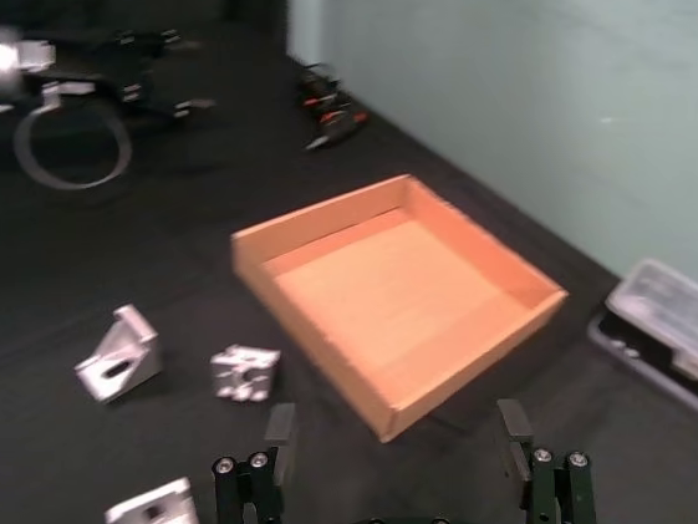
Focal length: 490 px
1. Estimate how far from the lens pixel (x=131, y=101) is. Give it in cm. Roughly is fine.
That's 41 centimetres.
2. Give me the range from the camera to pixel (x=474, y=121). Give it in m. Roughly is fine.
Somewhere near 0.90 metres.
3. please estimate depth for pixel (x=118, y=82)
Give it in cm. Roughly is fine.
About 42 centimetres from the camera.
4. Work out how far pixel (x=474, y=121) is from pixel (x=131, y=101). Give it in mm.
~657 millimetres
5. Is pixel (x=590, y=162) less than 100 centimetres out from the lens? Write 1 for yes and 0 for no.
1
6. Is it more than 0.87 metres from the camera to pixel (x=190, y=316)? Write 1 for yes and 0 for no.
0
